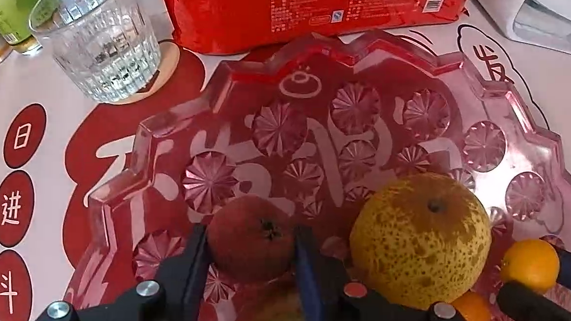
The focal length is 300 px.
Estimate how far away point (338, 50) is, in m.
0.14
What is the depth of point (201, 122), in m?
0.13
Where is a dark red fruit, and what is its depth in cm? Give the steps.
Position in the image: (249, 235)
Opposite edges: (239, 197), (263, 281)
Apparent span = sqrt((263 - 239)**2 + (281 - 197)**2) = 87 px
Actual span ~ 3.2 cm
Depth = focal length * actual span / apparent span = 300 * 3.2 / 87 = 11.0 cm
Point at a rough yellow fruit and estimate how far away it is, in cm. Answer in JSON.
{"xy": [421, 237], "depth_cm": 10.3}
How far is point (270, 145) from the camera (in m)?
0.15
